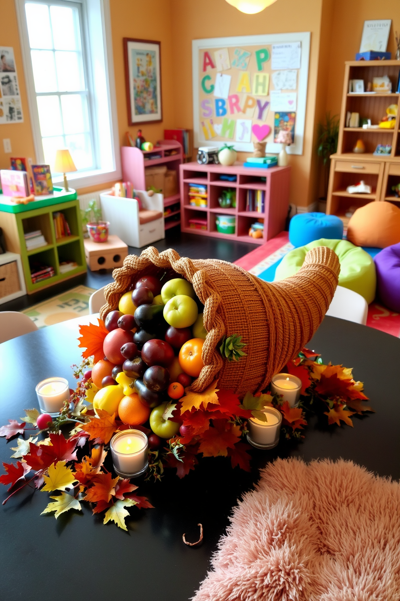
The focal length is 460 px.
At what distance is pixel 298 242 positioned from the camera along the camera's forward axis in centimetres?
384

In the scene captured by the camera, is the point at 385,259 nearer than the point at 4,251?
Yes

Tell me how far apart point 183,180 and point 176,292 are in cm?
424

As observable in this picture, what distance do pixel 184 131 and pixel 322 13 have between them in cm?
181

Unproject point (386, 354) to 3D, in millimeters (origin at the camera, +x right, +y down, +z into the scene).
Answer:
(520, 151, 1293)

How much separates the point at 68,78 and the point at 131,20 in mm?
930

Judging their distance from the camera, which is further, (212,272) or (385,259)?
(385,259)

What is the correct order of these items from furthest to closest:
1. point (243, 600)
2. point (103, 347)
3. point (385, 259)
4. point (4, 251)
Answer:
point (4, 251) > point (385, 259) > point (103, 347) > point (243, 600)

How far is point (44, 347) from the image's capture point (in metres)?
1.33

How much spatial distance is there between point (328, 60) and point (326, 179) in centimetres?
122

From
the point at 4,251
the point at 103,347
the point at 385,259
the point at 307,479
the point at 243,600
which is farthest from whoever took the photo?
the point at 4,251

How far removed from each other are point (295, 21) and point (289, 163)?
4.28 ft

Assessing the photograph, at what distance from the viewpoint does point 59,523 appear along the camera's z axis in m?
0.79

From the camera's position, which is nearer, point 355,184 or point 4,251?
point 4,251

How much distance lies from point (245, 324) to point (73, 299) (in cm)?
275

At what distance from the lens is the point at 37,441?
0.97 meters

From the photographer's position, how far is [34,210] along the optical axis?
11.2 ft

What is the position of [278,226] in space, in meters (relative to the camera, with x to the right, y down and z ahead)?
(0.82, -0.77, 4.85)

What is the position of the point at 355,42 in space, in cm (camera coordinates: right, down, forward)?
(153, -254, 457)

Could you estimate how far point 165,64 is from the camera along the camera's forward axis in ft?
16.9

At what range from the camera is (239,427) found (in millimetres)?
944

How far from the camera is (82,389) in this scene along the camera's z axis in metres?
1.03

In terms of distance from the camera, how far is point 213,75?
505cm
